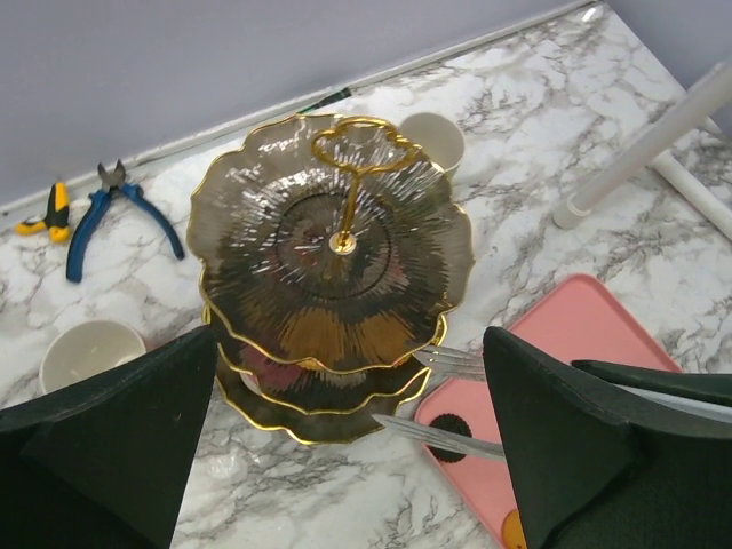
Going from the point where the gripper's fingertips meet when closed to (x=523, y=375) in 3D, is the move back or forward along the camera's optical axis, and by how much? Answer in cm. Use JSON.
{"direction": "back", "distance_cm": 3.8}

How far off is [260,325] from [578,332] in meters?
0.434

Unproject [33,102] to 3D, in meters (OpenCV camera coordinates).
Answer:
(-0.329, -0.174, 0.433)

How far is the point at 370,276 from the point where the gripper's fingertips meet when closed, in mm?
139

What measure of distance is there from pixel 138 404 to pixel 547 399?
0.294 feet

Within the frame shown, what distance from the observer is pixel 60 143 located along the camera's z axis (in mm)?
485

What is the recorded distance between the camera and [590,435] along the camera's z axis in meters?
0.078

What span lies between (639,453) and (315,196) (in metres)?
0.259

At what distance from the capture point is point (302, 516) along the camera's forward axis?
0.441 metres

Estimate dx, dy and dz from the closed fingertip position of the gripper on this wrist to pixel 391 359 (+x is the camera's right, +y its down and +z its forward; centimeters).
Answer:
(1.9, 2.6, 10.6)

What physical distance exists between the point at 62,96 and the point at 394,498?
1.727 ft

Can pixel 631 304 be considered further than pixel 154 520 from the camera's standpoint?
Yes

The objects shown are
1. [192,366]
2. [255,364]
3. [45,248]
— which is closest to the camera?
[192,366]

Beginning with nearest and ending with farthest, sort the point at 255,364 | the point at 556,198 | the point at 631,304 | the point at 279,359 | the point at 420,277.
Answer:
the point at 279,359
the point at 420,277
the point at 255,364
the point at 631,304
the point at 556,198

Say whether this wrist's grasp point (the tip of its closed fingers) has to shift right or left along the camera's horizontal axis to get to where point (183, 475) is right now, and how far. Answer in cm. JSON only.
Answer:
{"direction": "left", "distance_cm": 4.5}

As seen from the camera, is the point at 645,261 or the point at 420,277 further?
the point at 645,261

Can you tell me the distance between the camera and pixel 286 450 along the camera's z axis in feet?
1.511

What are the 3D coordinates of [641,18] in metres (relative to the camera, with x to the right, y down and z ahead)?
(0.471, -0.453, 0.769)

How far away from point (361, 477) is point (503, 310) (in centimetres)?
25.4

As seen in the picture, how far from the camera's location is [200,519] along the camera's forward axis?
16.88 inches

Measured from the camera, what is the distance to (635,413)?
0.077m

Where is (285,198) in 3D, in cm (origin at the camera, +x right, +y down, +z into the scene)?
(-5.5, -5.3, 29.0)

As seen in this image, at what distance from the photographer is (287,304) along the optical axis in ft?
0.862

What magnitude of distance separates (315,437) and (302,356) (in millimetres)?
218

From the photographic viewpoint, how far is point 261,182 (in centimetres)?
28.4

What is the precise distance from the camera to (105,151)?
525 millimetres
